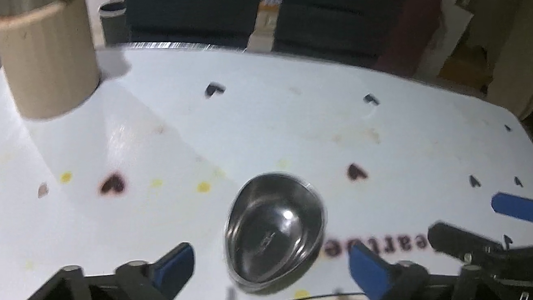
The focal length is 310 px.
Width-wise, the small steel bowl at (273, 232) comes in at 87 mm.
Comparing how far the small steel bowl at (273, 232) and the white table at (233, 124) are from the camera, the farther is the white table.
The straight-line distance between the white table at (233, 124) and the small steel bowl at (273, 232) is 160 mm.
